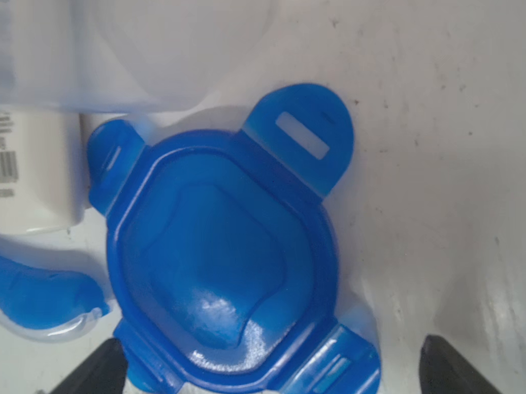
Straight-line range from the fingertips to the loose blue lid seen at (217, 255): 3 cm.
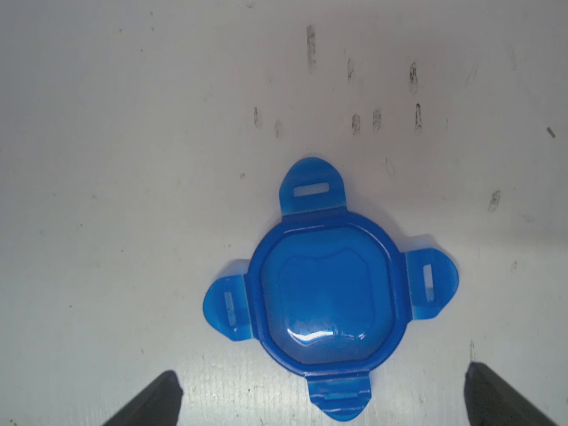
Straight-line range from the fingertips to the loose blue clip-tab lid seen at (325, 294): 5 cm.
